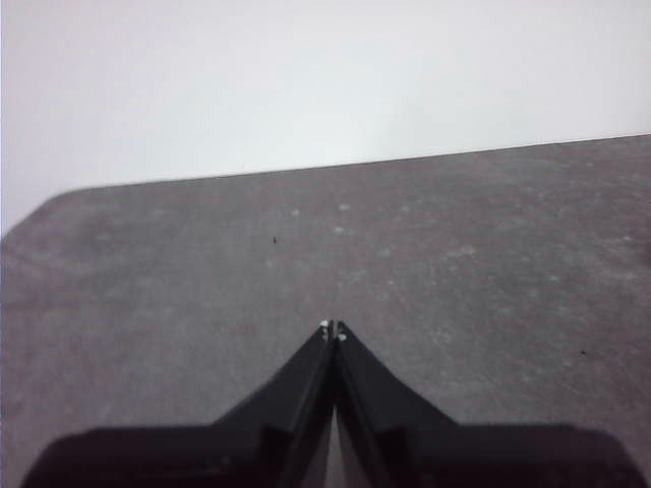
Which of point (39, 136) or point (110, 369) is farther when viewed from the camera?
point (39, 136)

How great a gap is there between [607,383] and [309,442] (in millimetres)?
297

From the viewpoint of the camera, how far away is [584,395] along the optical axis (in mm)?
306

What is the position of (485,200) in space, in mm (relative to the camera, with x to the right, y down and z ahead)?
(207, -60, 626)

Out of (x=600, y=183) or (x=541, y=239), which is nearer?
(x=541, y=239)

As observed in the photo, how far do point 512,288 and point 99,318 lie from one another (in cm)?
37.8

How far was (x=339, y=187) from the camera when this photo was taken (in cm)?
70.8

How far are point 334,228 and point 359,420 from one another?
19.20 inches

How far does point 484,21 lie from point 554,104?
19.5 centimetres

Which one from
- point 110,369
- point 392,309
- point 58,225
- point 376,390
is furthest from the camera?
point 58,225

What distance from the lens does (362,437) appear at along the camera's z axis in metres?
0.084

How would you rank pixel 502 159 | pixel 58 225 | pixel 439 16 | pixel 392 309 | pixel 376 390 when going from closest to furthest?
pixel 376 390, pixel 392 309, pixel 58 225, pixel 439 16, pixel 502 159

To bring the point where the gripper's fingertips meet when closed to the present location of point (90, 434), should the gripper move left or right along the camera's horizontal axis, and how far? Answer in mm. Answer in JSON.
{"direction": "left", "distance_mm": 30}

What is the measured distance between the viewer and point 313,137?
78.1 cm

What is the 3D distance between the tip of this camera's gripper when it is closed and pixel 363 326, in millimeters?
259

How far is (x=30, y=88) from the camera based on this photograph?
2.299ft

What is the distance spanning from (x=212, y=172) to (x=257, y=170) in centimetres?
7.7

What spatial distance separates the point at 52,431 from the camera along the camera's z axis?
30.6cm

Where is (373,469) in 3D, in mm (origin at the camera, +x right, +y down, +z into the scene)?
(7, 37, 77)

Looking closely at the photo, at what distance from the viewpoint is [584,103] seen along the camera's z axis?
0.807 m

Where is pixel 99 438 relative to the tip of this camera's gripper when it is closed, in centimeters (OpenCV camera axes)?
(-2.8, -0.3, -7.7)

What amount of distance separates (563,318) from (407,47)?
20.39 inches

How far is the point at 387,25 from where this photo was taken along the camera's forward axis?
715 mm

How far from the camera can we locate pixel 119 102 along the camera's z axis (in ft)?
2.369

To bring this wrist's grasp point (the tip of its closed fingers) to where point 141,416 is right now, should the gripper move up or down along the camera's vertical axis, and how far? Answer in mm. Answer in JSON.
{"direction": "down", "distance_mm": 89}

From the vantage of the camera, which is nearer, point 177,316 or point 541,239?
point 177,316

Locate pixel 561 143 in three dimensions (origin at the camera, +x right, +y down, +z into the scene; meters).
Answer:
(0.415, -0.183, 0.841)
